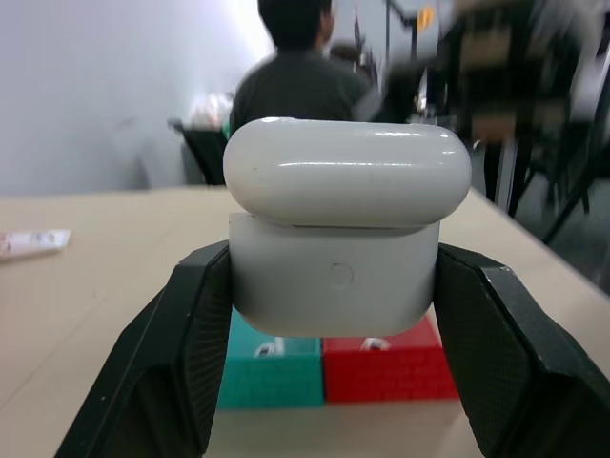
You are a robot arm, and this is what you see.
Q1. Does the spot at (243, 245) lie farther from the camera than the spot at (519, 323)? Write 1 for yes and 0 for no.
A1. 1

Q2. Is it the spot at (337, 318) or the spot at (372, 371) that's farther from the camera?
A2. The spot at (372, 371)

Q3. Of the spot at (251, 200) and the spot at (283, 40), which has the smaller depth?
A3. The spot at (251, 200)

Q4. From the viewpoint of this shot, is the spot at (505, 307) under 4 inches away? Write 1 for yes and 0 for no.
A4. 1

